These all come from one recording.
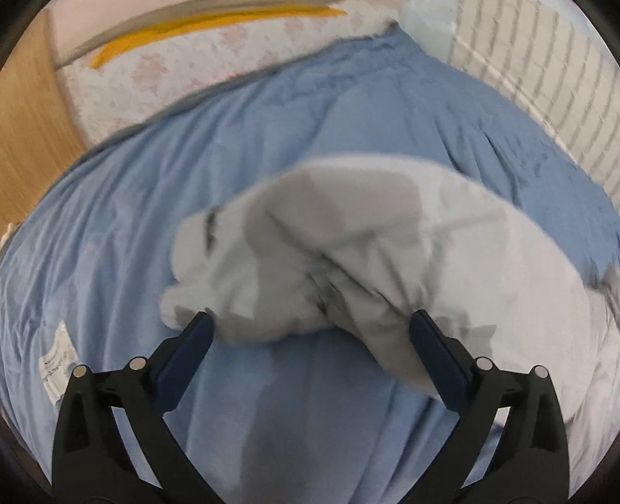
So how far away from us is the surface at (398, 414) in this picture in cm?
~14.0 cm.
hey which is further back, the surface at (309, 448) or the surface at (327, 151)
The surface at (327, 151).
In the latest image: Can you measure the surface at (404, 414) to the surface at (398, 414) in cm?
~0.6 cm.
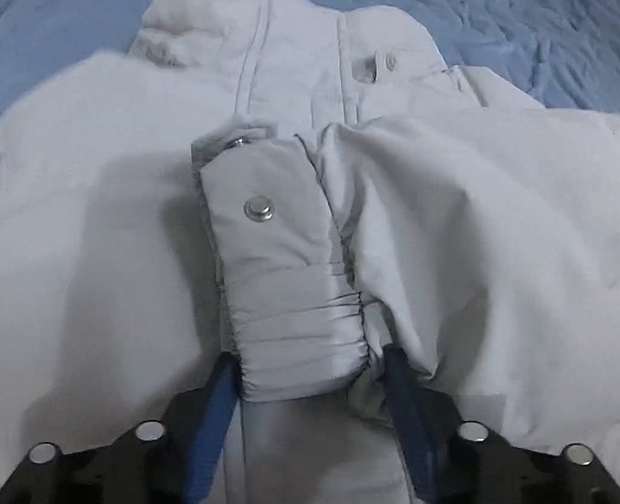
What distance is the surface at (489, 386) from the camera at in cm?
~10.1 cm.
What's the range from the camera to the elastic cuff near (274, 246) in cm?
~11.0 cm.
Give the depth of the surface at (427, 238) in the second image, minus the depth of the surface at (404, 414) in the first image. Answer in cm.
-2.8 cm.
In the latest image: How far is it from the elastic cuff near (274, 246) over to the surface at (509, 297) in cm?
~7.4 cm.
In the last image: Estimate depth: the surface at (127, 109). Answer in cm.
~16.9 cm.
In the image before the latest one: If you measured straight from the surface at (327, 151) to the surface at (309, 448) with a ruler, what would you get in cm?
~29.4 cm.
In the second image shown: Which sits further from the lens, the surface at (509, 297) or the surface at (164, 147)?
The surface at (164, 147).
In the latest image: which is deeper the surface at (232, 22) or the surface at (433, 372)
The surface at (232, 22).
